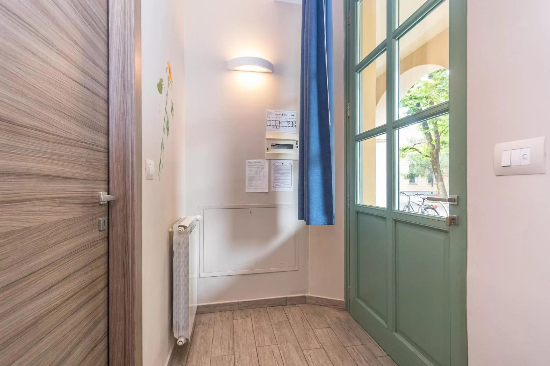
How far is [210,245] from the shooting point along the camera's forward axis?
2.04 m

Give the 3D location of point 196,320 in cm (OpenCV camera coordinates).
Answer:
(-64, 111, 191)

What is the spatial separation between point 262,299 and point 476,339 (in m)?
1.55

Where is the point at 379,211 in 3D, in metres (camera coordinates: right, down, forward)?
(0.72, 0.20, 1.63)

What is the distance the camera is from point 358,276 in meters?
1.88

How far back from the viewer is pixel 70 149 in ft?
2.33

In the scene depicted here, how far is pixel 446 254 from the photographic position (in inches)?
43.7

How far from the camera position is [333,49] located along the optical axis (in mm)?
2047

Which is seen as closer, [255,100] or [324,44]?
[324,44]

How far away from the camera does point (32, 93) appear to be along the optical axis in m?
0.58

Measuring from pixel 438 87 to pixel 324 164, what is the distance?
0.80m

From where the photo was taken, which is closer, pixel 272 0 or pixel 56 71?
pixel 56 71

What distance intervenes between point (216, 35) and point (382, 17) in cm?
134

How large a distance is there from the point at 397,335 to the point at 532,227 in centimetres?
105

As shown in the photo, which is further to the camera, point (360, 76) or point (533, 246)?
point (360, 76)

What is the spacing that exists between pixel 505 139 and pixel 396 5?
1173mm

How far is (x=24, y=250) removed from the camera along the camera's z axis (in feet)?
1.83

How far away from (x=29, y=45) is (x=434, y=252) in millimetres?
1667

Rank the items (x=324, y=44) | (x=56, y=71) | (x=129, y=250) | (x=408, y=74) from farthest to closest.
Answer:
(x=324, y=44) → (x=408, y=74) → (x=129, y=250) → (x=56, y=71)

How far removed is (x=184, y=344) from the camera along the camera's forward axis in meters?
1.60

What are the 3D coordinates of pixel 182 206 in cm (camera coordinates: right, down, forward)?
(-75, 19, 189)

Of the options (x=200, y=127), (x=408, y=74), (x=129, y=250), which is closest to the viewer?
(x=129, y=250)

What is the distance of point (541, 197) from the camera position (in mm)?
717
